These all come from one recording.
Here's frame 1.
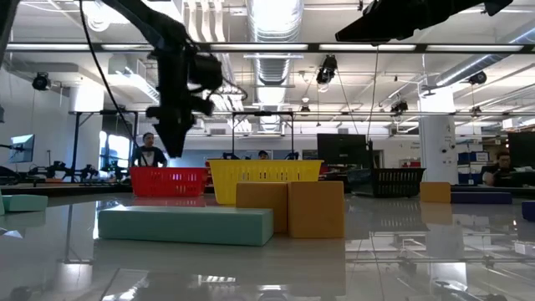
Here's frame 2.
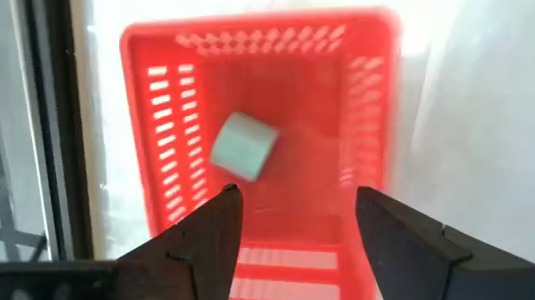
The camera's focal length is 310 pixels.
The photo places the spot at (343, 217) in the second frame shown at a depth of 0.19m.
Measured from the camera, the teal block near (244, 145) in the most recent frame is 0.18m away.
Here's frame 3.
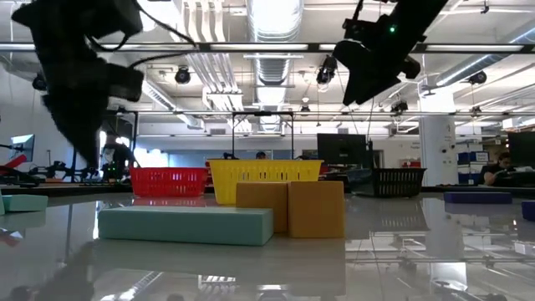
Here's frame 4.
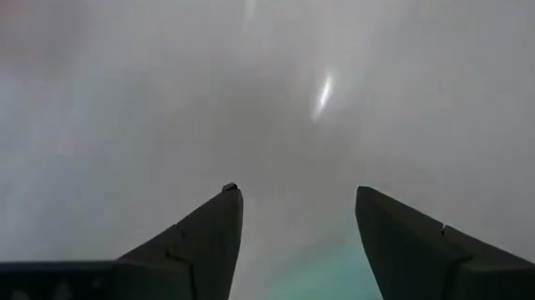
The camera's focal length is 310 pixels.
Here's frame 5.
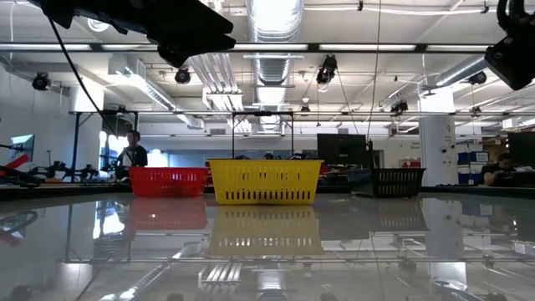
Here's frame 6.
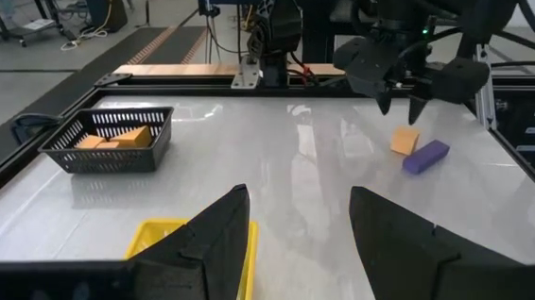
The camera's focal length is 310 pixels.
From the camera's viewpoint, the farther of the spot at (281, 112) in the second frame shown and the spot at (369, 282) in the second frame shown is the spot at (281, 112) in the second frame shown.
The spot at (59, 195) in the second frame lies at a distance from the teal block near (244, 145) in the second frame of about 0.15m.
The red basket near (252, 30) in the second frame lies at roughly 0.12m from the camera.
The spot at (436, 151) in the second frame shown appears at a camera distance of 0.18m.
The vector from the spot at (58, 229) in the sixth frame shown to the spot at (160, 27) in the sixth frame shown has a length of 4.69m.
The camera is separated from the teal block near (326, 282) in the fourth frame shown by 0.18m.
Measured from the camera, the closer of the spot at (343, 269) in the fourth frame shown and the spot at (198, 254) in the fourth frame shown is the spot at (198, 254) in the fourth frame shown.
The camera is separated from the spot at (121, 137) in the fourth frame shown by 0.16m.
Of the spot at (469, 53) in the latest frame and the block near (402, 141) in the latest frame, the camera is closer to the block near (402, 141) in the latest frame.
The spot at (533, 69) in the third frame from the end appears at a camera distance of 0.18m.
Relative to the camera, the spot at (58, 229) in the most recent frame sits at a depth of 0.39m.
